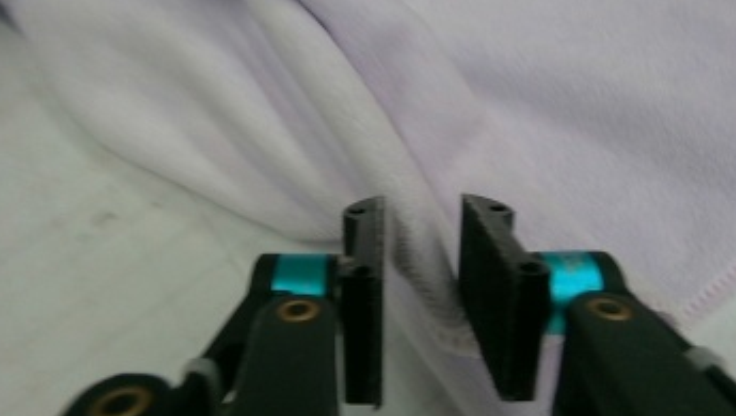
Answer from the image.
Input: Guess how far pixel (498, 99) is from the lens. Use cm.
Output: 17.6 cm.
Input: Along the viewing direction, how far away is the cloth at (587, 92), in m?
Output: 0.172 m.
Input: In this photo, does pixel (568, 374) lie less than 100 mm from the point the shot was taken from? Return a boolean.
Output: True
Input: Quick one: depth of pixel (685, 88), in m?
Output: 0.167 m.
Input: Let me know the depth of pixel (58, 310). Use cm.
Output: 15.7 cm.
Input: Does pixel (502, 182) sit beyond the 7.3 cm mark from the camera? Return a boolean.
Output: True
